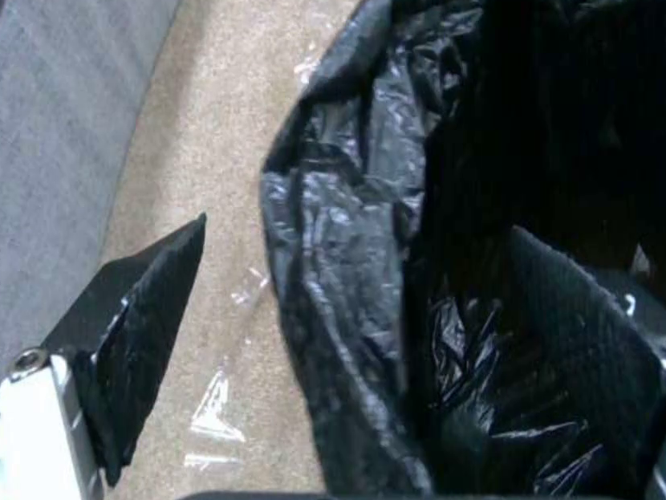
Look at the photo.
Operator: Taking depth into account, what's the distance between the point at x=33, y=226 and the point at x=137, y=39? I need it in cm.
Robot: ~19.0 centimeters
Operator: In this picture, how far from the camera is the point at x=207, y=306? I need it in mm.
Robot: ~388 millimeters
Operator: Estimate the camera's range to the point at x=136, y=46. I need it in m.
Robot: ~0.432 meters
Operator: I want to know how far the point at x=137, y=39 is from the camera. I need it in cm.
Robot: ~43.1 centimeters
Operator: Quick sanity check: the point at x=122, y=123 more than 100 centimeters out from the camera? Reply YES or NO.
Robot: NO
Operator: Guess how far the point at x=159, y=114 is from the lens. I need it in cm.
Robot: ~45.3 centimeters
